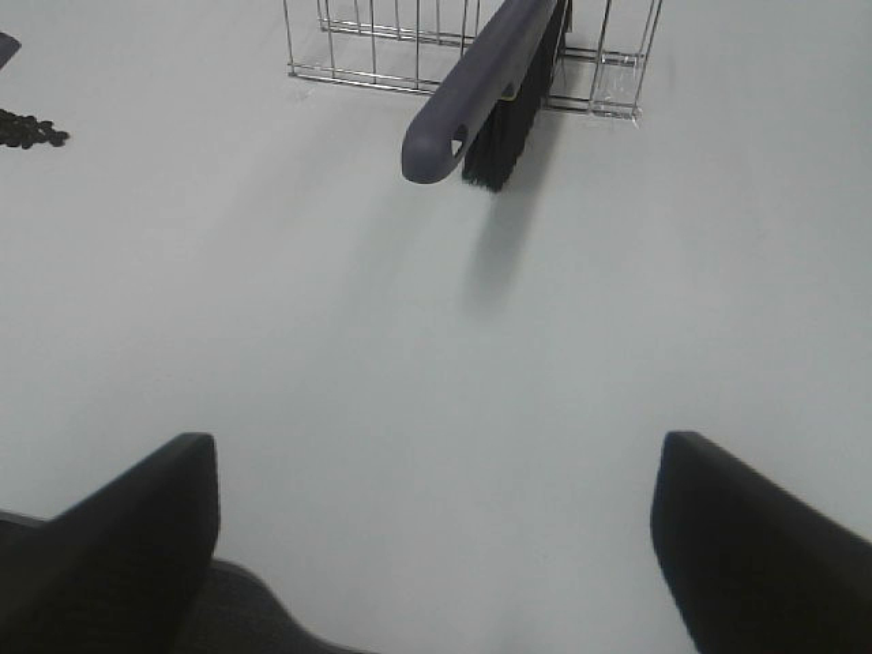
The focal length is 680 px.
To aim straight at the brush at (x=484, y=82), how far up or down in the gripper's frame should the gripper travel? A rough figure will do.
Move 53 millimeters up.
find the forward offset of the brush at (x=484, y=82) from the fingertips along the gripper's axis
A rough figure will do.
270 millimeters.
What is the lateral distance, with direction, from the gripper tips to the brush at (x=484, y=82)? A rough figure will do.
Just about 30 millimeters right.
